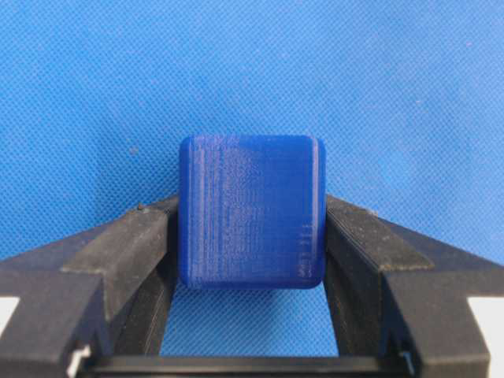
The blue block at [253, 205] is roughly 3.8 centimetres across.
